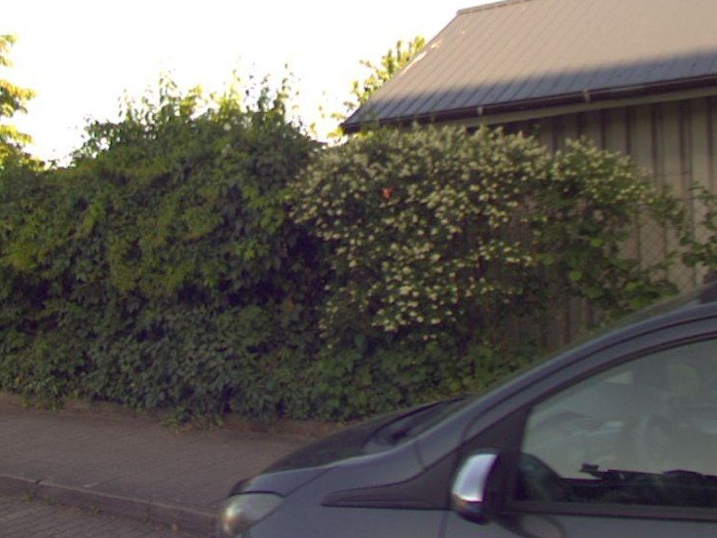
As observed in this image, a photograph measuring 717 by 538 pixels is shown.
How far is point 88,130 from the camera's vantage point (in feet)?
27.5

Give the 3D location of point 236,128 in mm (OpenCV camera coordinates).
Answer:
(-956, -1062, 7503)

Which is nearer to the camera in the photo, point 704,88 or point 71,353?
point 704,88

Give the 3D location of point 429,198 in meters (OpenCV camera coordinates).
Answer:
(0.43, -0.44, 6.48)

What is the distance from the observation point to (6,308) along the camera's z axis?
8.73 meters

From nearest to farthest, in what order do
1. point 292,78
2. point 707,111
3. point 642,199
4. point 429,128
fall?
1. point 642,199
2. point 707,111
3. point 429,128
4. point 292,78

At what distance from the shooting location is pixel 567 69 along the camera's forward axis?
7.04 m

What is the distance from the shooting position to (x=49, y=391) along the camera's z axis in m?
8.45

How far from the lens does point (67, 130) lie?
27.6ft

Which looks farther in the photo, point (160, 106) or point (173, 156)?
point (160, 106)

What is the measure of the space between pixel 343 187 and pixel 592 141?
5.81 feet

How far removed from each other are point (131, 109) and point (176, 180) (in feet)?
4.20

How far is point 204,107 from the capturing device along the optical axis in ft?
28.9

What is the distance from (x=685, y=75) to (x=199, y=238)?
341 centimetres

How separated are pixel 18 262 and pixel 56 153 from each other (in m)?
1.31

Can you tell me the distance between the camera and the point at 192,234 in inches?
295

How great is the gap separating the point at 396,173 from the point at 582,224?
120 centimetres

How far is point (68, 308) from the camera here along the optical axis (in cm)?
868

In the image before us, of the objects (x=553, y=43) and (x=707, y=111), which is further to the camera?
(x=553, y=43)

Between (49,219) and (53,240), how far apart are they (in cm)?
43

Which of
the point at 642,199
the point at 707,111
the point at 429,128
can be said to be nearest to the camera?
the point at 642,199

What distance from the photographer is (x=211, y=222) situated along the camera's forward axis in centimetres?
740

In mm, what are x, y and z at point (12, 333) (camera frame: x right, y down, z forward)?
(-3248, 590, 8742)
